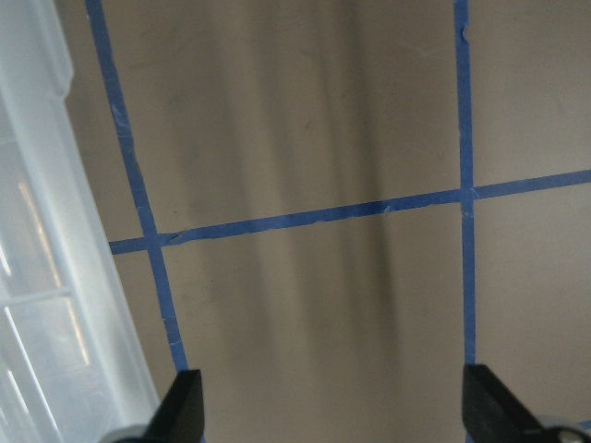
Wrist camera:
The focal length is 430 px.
What's the camera's distance to the spot at pixel (251, 66)? 28.8 centimetres.
Depth of the blue tape grid at pixel (305, 216) from the viewer? 32.0 centimetres.
